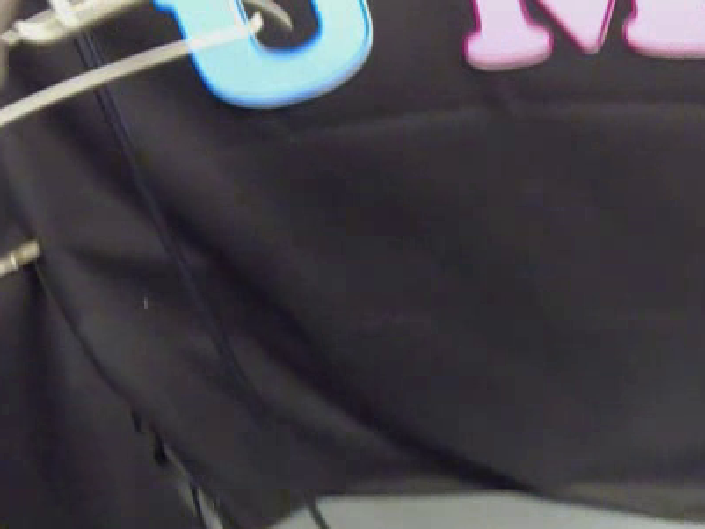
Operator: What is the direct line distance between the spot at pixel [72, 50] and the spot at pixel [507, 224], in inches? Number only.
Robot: 28.9
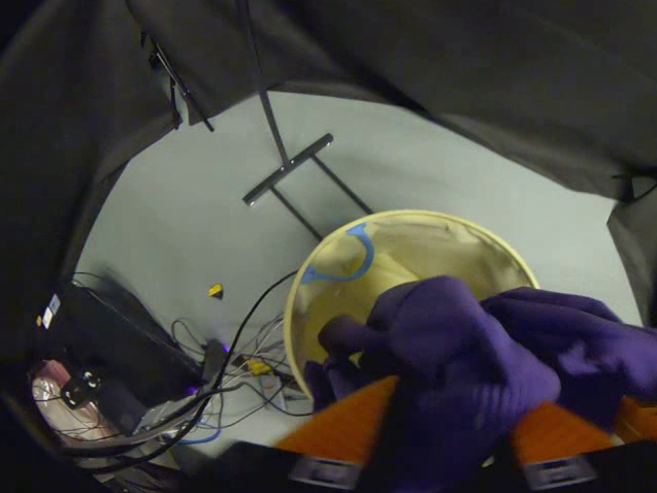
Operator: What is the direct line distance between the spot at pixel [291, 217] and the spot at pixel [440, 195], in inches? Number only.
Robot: 18.2
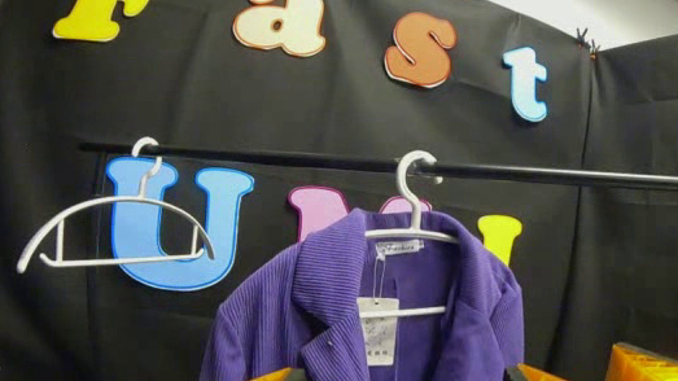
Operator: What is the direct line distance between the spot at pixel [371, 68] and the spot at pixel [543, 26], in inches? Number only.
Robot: 27.2
